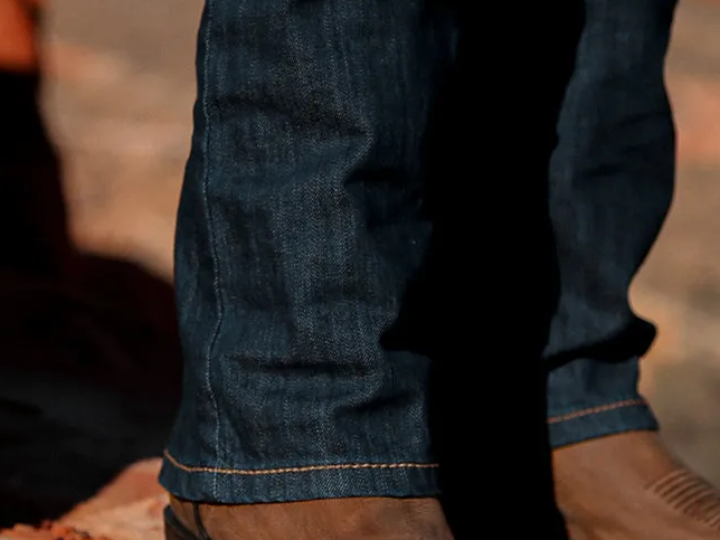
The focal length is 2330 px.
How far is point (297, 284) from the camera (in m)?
1.43
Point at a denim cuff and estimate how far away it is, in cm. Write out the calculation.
Location: (296, 482)
Edge pixels: (159, 482), (434, 482)
Size in pixels = 434 - 159 = 275 px
Actual size ≈ 17.1 cm
Distance from the camera = focal length * actual size / size in pixels = 2330 * 17.1 / 275 = 144.9 cm
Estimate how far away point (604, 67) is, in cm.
166.7
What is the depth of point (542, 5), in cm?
166.0
